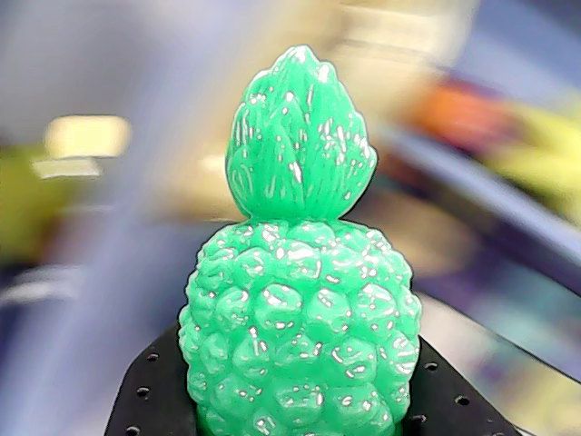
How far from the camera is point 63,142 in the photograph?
402mm

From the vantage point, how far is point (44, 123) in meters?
0.41

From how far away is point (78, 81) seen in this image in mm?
400

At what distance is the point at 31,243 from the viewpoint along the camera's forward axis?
0.37 meters

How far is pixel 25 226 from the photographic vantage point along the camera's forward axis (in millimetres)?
373

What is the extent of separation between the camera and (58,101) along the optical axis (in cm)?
40.4

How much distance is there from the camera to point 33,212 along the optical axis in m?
0.38
